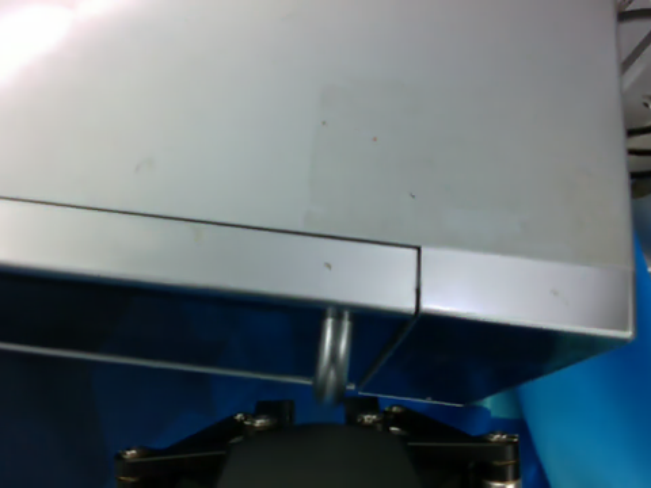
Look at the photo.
Can you tell how far the slim silver handle near (x=332, y=355) is from the camera? Use inches. Digits only. 9.4
Camera-to-point (x=612, y=344) range? Use inches. Digits only. 8.6
Which is the far one, point (x=198, y=405) or point (x=379, y=260)? point (x=198, y=405)
How far away from the viewer does point (x=126, y=76) sit? Use inches. Digits only. 9.2
What's the range from the camera to point (x=414, y=235)? Use inches. Digits only. 8.6
